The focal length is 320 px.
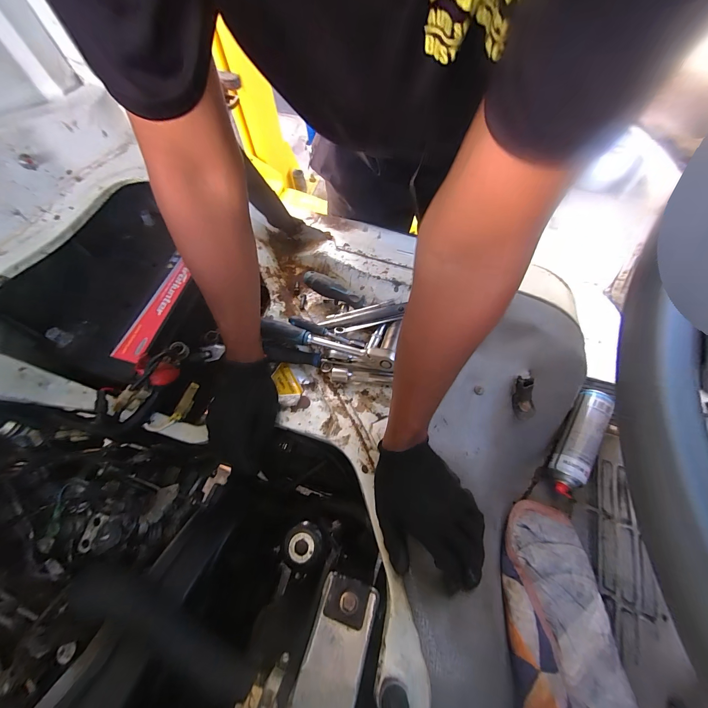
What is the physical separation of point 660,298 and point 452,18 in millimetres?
195

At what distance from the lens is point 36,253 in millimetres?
417

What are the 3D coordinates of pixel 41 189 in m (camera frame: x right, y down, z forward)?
(-0.440, -0.231, 0.445)

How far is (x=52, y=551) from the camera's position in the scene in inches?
16.37

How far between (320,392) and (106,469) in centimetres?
32.7

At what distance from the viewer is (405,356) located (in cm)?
33.2

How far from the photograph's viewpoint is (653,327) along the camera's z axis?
0.329 ft

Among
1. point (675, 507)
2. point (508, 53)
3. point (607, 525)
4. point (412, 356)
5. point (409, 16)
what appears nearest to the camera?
point (675, 507)

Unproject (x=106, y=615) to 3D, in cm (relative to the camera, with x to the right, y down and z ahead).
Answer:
(-27.6, 29.2, 35.3)

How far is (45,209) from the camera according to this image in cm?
45.3

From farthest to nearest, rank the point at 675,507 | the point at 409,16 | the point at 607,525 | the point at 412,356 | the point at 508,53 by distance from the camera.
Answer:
the point at 607,525 → the point at 412,356 → the point at 409,16 → the point at 508,53 → the point at 675,507

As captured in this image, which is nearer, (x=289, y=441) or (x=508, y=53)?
(x=508, y=53)

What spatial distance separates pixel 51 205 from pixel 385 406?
1.866 feet

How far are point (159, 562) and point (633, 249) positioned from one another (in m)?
1.078

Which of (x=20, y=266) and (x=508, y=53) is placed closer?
(x=508, y=53)

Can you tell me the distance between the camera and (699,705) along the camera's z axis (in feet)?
1.614

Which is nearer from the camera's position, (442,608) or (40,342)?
(442,608)

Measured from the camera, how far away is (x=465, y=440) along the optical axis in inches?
18.11

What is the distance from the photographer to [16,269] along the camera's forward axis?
403 millimetres

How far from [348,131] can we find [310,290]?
0.285 meters

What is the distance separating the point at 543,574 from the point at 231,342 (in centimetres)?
65.9

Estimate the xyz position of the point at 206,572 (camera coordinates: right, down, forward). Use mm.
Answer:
(-192, 284, 411)

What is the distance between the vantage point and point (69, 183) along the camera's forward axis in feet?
1.538
